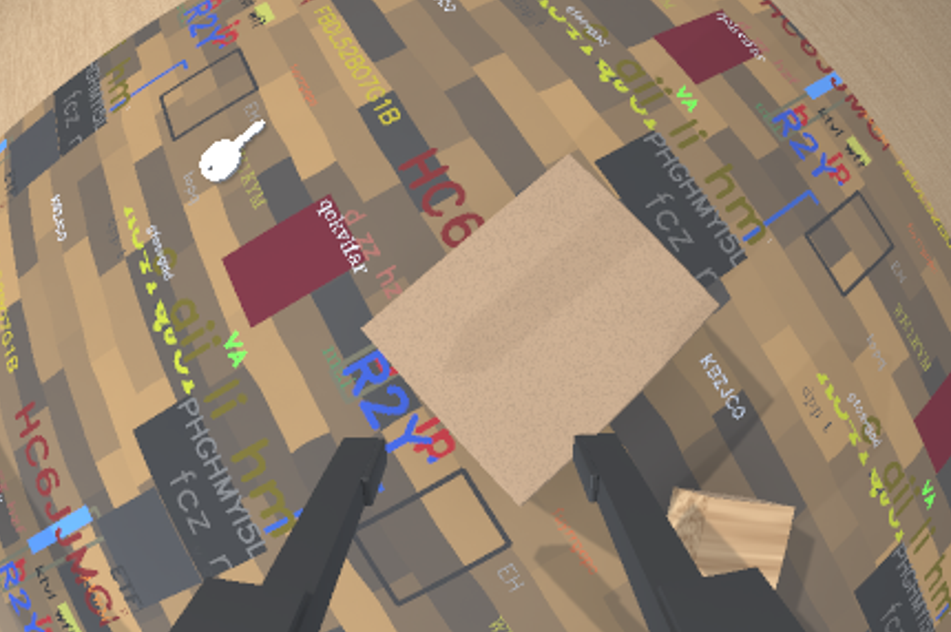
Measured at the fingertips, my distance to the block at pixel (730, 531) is 116 millimetres.
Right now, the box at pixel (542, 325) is 52 millimetres from the gripper tips.
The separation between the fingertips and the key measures 222 millimetres.
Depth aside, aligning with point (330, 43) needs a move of 92 millimetres to the left and 183 millimetres up.
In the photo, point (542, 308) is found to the right of the gripper.
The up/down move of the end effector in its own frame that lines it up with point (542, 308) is 40 millimetres up.
